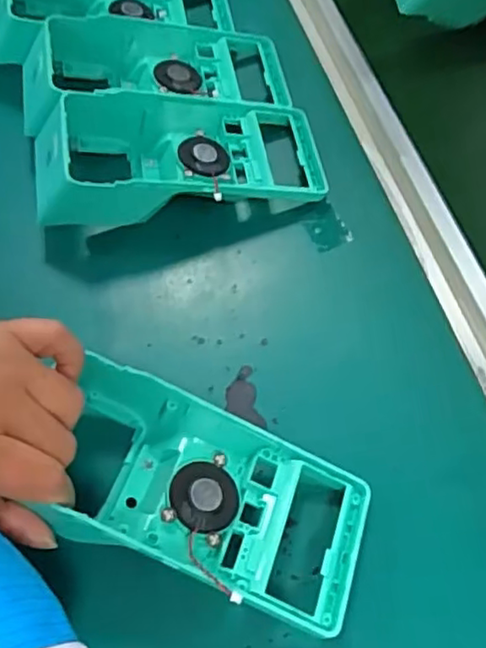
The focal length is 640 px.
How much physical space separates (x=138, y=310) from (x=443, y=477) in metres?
0.204

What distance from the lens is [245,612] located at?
0.308m

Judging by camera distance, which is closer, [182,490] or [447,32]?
[182,490]

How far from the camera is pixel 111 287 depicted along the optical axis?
1.343ft

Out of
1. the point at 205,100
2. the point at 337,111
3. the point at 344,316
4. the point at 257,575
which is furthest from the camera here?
the point at 337,111

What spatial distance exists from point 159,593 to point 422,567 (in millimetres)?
132

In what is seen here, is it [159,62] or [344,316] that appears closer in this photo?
[344,316]

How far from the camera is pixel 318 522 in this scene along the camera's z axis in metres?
0.331

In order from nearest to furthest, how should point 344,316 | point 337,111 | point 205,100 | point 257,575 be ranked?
point 257,575, point 344,316, point 205,100, point 337,111

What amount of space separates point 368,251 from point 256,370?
11.2 cm

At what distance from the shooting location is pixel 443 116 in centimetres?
59.6

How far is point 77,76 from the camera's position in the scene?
48.2cm

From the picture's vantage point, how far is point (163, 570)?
0.312 m

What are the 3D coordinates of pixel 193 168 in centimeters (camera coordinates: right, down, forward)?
(-3.3, -10.3, 41.8)

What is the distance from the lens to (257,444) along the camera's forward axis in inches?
12.93

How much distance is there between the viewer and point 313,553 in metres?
0.324

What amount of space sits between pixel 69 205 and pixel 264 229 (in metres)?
0.127

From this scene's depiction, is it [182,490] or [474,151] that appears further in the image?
[474,151]

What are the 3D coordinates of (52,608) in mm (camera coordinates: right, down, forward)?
(-74, 110, 243)

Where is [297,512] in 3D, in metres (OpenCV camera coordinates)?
(0.028, 0.098, 0.332)

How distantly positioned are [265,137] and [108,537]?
300 millimetres

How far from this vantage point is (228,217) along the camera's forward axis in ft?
1.413

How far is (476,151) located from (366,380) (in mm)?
360
